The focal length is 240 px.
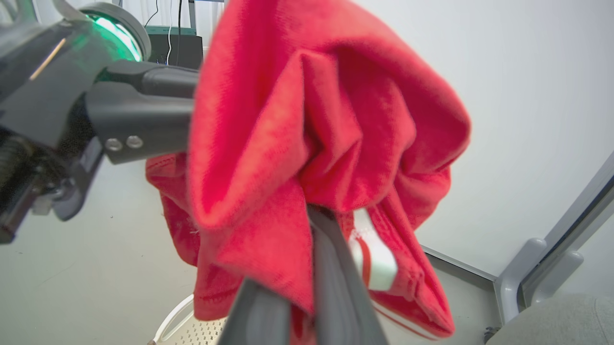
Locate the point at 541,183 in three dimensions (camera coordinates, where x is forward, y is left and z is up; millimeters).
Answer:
(500, -529, -27)

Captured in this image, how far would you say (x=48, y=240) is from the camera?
649 millimetres

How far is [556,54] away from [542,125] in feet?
0.447

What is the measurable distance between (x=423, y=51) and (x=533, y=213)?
1.513 ft

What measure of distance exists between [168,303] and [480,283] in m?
0.885

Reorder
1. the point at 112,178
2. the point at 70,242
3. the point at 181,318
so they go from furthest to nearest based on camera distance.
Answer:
the point at 112,178, the point at 70,242, the point at 181,318

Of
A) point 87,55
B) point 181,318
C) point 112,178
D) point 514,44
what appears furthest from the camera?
point 112,178

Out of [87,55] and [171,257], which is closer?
[87,55]

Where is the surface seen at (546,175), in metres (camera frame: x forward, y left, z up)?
(0.490, -0.530, -0.010)

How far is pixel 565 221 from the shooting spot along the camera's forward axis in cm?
50.4

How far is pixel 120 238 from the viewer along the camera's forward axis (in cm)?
68.7

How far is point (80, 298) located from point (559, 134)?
44.42 inches

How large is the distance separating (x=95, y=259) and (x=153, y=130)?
80.5 centimetres

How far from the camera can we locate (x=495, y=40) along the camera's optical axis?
0.448 metres

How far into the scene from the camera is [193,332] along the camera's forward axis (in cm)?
41.1

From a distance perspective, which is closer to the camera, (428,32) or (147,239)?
(428,32)

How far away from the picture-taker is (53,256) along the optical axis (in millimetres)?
612

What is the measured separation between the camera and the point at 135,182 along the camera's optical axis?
0.918m

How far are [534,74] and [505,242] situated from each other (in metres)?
0.411

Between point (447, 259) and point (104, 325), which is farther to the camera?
point (447, 259)

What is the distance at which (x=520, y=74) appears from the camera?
0.450m

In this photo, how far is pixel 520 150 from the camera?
1.633 ft

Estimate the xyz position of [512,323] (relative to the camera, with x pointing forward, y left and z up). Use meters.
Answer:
(0.395, -0.370, -0.273)
